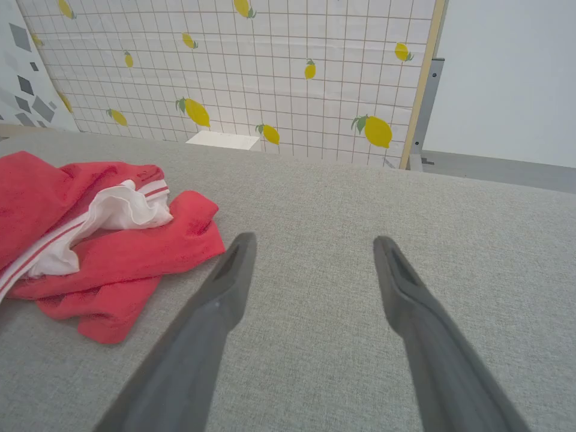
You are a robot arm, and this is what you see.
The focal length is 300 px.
camera to the wall panel at (280,77) distance pls
Reply in plain English.

Estimated at 83.9 cm.

camera to point (363,135) distance pls
Reply in plain English.

Estimated at 86.8 cm.

camera to point (41,276) distance pls
Reply in plain English.

Estimated at 23.6 cm.

